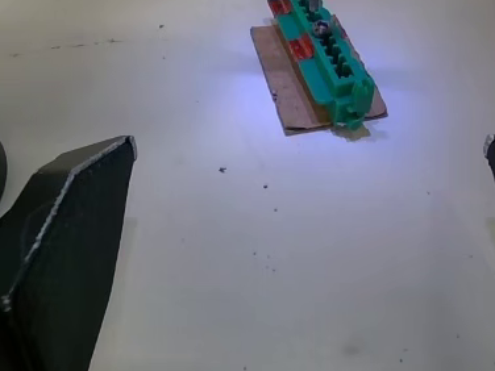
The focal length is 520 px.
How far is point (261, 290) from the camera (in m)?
0.11
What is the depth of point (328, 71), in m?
0.13
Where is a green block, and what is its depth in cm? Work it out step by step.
Location: (341, 86)
Opposite edges: (299, 67), (346, 39)
Span in pixels = sqrt((346 - 299)**2 + (67 - 39)**2) = 55 px
Physical span ~ 1.5 cm
Distance from the camera = focal length * physical span / span in pixels = 520 * 1.5 / 55 = 14.2 cm
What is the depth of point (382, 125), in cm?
13.5
